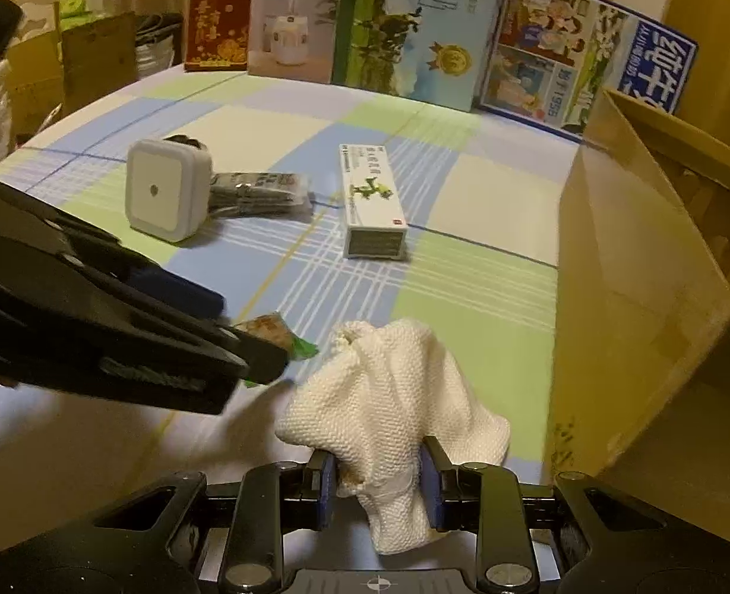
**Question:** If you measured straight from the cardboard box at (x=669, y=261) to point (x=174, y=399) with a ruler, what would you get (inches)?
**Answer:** 6.1in

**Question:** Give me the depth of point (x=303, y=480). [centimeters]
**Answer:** 9.6cm

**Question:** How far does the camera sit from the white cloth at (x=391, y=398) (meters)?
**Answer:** 0.129m

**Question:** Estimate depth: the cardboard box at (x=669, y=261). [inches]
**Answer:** 4.5in

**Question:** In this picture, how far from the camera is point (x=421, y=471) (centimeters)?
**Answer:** 12.3cm

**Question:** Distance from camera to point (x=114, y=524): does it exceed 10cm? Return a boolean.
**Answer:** false

